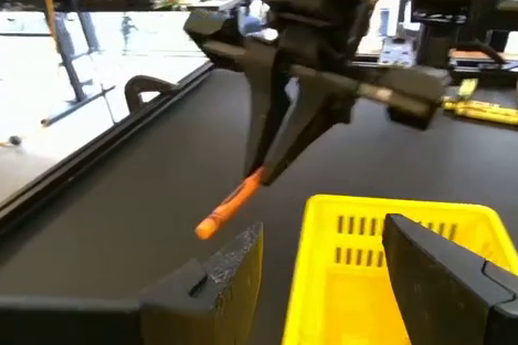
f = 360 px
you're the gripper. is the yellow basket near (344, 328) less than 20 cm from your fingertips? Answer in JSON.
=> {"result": true}
